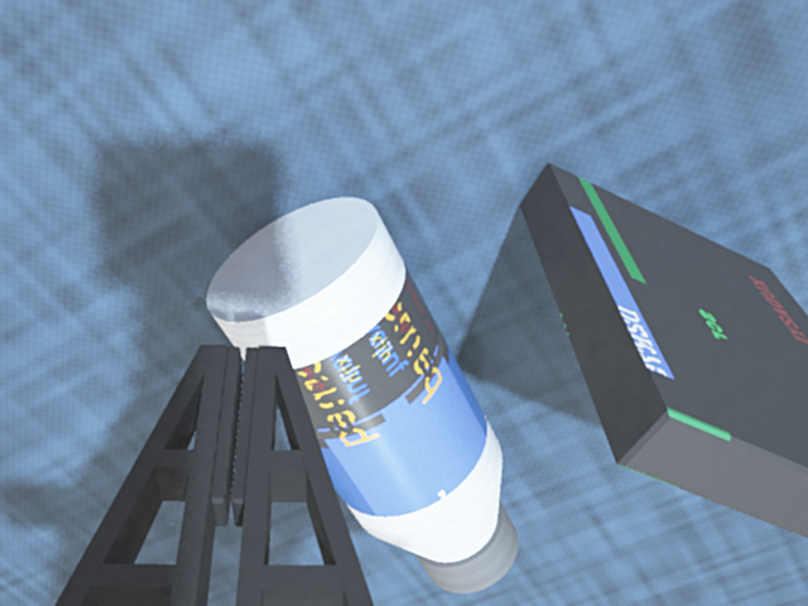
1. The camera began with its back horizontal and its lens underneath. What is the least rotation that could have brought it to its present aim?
35°
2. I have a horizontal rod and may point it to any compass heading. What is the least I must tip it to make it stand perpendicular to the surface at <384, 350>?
54°
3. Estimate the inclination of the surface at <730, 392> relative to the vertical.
0°
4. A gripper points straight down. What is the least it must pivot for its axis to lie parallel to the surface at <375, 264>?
30°
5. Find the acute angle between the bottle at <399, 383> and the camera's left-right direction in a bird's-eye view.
66°
